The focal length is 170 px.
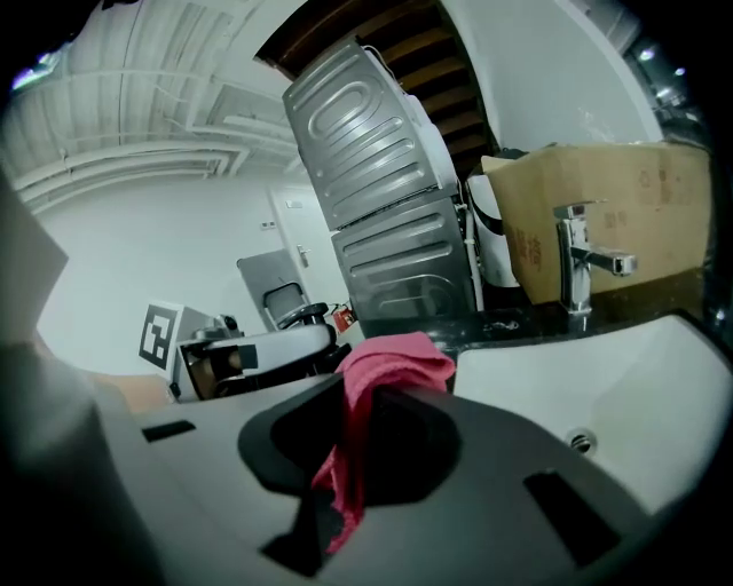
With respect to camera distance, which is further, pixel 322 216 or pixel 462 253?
pixel 322 216

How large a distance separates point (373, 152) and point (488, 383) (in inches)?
27.45

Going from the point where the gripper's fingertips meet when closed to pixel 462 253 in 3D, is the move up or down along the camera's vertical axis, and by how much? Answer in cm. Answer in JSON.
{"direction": "up", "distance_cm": 17.6}

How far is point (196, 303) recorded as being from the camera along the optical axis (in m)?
1.31

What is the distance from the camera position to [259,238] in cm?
191.4

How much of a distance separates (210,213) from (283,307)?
1.35m

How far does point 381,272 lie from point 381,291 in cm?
7.8

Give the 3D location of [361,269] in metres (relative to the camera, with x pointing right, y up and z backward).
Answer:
(0.018, 0.094, -0.716)

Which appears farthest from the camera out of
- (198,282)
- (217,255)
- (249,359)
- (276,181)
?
(276,181)

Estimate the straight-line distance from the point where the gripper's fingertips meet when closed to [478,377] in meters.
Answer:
0.19

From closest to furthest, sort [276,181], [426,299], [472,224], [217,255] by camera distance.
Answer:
[472,224] < [426,299] < [217,255] < [276,181]

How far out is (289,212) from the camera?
2285mm

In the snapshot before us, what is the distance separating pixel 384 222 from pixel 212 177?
2265 millimetres

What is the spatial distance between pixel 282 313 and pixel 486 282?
6.167ft

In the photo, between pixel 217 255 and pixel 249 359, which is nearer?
pixel 249 359

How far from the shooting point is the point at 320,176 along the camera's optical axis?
2.106 ft

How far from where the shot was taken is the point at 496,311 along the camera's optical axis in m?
0.28

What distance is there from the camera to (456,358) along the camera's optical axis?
228 mm

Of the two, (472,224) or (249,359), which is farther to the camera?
(472,224)

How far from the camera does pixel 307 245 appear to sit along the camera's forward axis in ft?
8.12

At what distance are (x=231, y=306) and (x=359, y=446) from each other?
1.99 m

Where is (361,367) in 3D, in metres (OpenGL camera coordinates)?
(0.003, -0.045, -0.097)

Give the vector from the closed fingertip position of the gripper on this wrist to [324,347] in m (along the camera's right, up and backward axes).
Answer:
(-0.019, 0.009, -0.026)

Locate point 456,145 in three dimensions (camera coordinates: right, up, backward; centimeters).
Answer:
(106.8, 157.1, -137.2)

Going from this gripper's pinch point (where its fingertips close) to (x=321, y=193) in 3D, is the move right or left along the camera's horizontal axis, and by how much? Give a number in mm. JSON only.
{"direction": "left", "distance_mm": 144}

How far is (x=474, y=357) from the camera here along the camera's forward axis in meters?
0.21

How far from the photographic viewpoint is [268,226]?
202.3 centimetres
